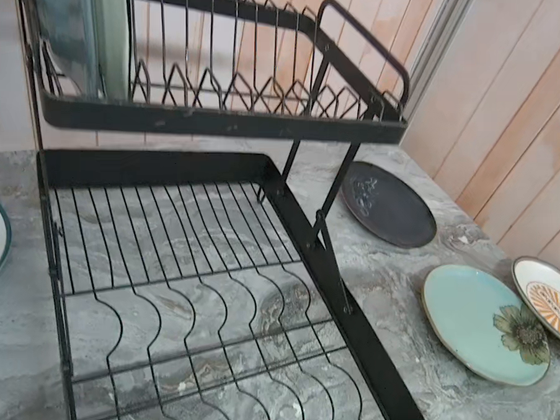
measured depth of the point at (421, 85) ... 91.0 centimeters.
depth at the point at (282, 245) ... 57.8 centimeters.
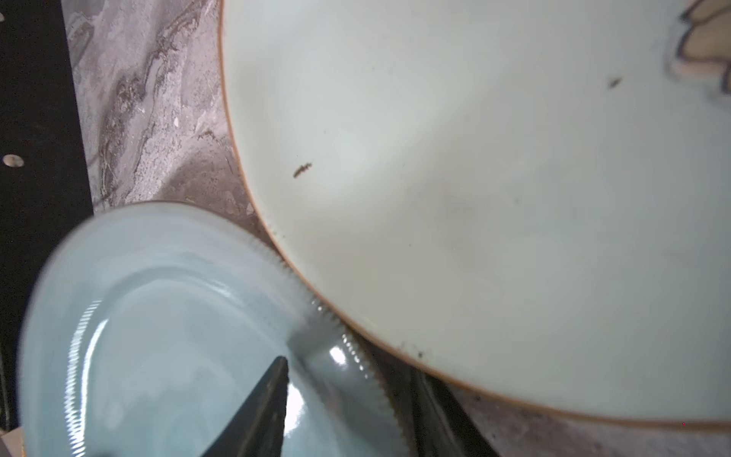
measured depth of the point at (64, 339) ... 13.9 centimeters.
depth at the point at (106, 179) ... 22.6 centimeters.
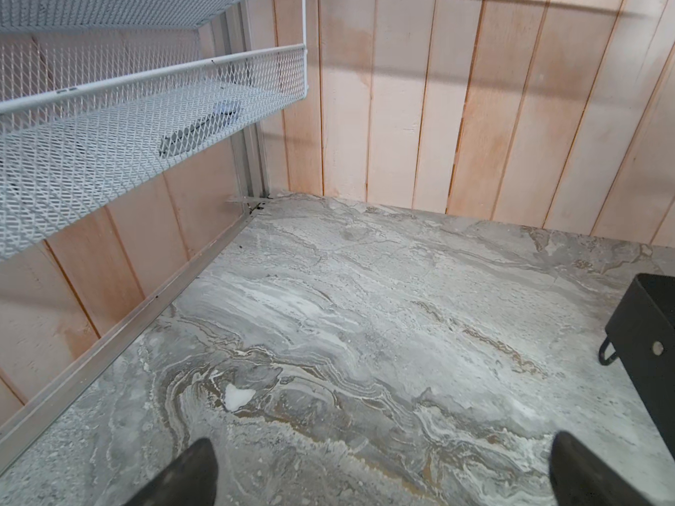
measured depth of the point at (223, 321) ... 29.7 centimeters.
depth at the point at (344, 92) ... 44.5 centimeters.
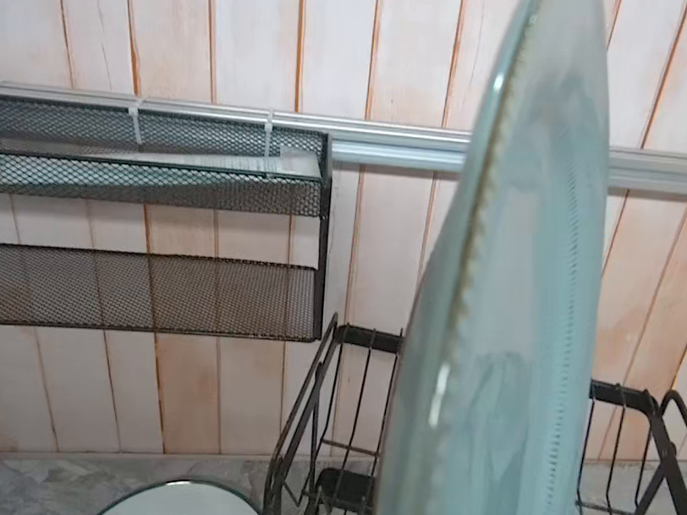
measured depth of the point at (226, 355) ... 64.8 centimeters.
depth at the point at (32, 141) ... 49.2 centimeters.
